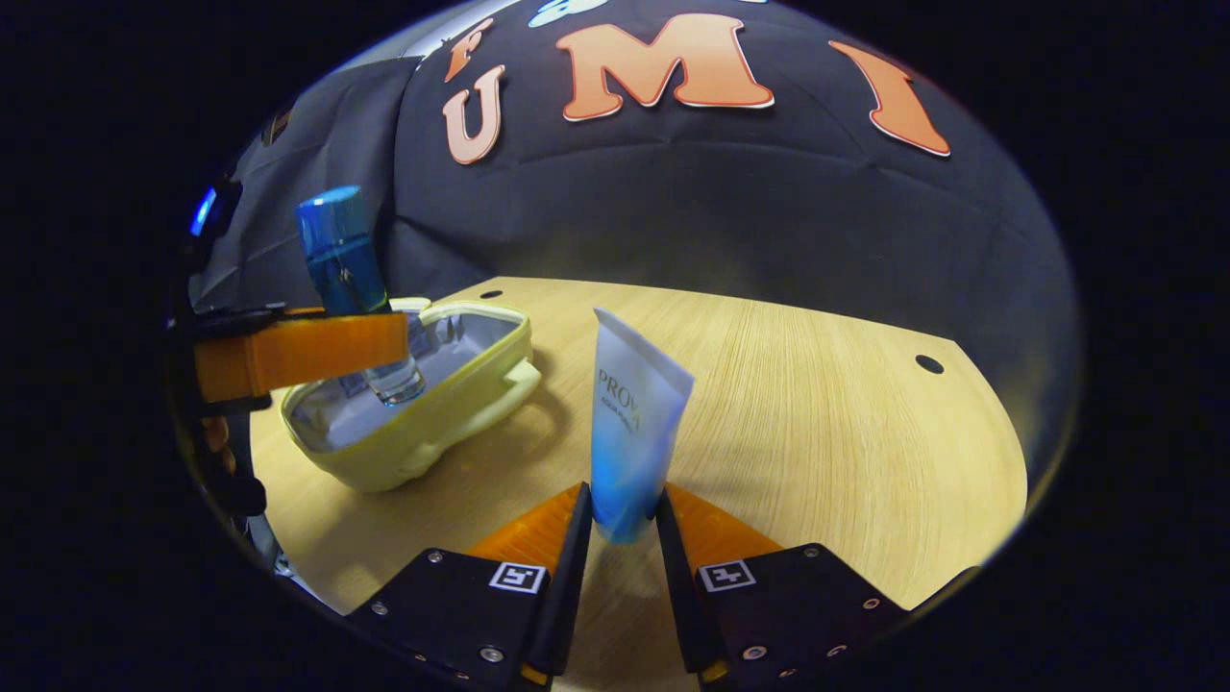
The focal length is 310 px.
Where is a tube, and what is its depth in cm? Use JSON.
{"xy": [642, 383], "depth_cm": 9.7}
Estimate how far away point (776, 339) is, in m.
0.375
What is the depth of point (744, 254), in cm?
44.9
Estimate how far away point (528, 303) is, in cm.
56.0
